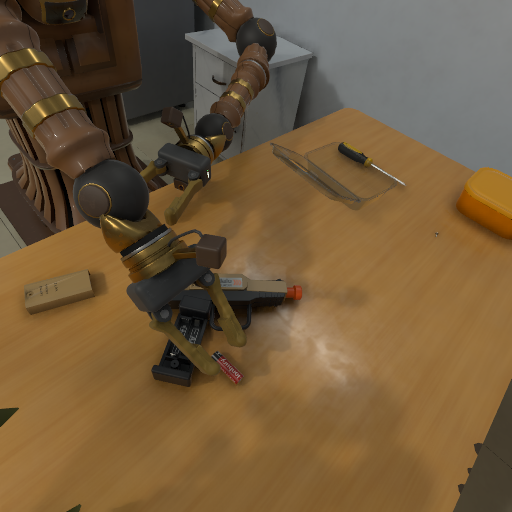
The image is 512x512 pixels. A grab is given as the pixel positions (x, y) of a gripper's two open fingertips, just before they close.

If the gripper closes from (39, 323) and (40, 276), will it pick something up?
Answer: Yes

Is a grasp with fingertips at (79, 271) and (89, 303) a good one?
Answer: Yes

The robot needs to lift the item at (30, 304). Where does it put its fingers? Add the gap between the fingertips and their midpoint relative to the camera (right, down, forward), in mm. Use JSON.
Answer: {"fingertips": [[51, 316], [72, 271]], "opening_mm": 76, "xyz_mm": [-276, 53, 462]}

